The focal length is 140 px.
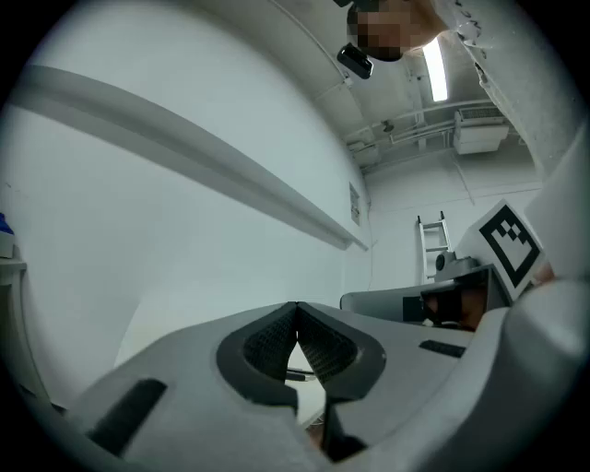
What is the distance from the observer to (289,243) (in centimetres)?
94.0

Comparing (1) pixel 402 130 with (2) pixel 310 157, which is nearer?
(2) pixel 310 157

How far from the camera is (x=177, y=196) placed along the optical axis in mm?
502

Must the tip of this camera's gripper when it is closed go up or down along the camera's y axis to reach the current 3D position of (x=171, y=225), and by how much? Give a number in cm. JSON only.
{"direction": "up", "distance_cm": 9.7}

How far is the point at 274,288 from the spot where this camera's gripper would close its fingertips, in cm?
76.7

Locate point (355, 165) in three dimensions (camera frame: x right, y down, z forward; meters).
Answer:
(0.807, -0.943, 1.667)

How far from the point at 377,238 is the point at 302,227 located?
123.3 centimetres

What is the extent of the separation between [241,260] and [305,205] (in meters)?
0.542

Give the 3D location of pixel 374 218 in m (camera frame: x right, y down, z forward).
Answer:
(1.098, -0.231, 1.762)

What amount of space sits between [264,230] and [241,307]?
0.444 meters

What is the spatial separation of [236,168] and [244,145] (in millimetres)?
135

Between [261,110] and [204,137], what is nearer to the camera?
[204,137]

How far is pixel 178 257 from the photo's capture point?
490mm

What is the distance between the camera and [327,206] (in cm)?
103.3

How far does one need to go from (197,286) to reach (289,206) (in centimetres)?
73.8

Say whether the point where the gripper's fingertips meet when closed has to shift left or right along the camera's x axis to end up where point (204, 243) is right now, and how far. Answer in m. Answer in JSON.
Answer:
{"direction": "left", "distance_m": 0.427}

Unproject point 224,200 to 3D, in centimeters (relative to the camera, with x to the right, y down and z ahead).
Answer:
(-36.3, -18.1, 65.9)

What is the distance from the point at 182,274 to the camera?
495 mm

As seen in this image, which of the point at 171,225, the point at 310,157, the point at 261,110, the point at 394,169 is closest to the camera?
the point at 171,225

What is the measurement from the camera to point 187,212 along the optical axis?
0.533m

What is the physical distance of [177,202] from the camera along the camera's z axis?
502mm

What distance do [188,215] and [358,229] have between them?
1481 millimetres

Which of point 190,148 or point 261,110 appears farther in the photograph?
point 261,110

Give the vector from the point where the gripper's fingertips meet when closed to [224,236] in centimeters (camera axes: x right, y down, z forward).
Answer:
(-35.7, -4.9, 53.5)

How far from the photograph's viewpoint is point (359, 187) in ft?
5.476

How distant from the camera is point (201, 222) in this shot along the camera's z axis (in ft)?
1.884

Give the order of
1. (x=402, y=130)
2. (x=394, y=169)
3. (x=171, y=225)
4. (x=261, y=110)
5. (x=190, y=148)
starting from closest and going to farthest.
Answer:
(x=171, y=225), (x=190, y=148), (x=261, y=110), (x=402, y=130), (x=394, y=169)
